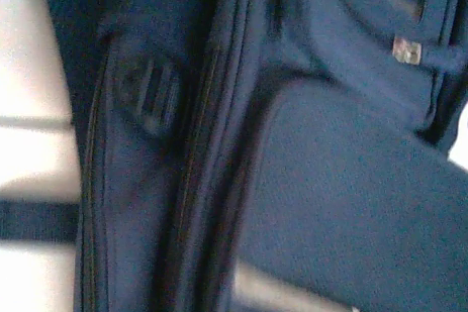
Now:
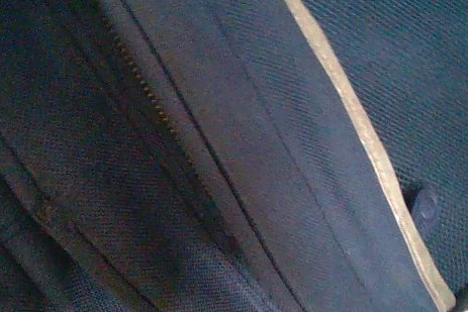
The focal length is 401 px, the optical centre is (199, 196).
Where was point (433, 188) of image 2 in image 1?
out of view
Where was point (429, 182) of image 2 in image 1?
out of view
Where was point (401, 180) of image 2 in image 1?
out of view
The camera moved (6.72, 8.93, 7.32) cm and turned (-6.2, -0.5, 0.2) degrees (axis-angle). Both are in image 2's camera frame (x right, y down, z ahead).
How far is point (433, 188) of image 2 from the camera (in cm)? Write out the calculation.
Same point in image 1: out of view, so can't triangulate
Depth ~ 13.3 cm
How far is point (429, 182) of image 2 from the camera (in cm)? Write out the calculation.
Same point in image 1: out of view, so can't triangulate
Depth ~ 13.2 cm
